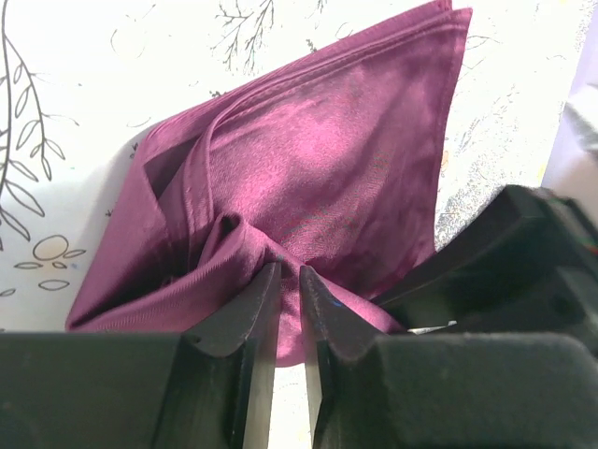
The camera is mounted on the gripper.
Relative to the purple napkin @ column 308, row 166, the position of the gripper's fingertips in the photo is lower.
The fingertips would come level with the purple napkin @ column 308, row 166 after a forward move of 1.4 inches.
